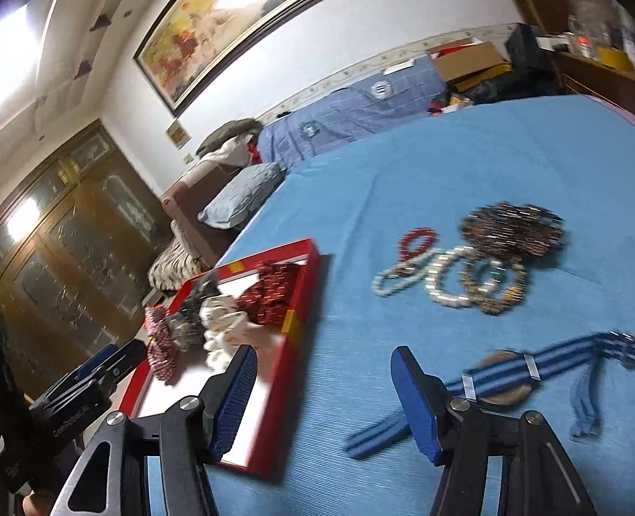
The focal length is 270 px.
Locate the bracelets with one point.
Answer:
(469, 271)

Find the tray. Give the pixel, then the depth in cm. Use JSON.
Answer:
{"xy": [300, 328], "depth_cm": 24.8}

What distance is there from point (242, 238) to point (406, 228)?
34.3cm

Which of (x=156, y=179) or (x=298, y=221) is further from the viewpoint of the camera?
(x=156, y=179)

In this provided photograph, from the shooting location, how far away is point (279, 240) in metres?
0.44

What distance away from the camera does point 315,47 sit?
1.48 metres

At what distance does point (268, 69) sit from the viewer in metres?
1.70

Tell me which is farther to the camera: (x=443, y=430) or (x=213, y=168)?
(x=213, y=168)

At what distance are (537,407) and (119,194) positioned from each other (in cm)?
403.7

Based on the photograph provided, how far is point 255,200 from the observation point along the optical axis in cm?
171.8

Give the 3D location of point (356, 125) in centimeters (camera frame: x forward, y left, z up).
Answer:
(152.2, -23.9, 82.8)

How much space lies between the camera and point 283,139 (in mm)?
1842

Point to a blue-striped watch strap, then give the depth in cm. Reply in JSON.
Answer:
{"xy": [517, 372], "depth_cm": 11.6}

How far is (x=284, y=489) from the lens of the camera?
14.1 centimetres

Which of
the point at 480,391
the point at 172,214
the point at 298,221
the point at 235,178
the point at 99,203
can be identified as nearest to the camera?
the point at 480,391

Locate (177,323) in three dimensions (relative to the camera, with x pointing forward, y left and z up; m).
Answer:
(0.284, 0.168, -0.075)

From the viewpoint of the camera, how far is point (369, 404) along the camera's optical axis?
0.17 m

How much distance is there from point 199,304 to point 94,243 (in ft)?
11.35

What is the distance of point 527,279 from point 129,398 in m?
0.48

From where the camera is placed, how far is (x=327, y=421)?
0.569 feet
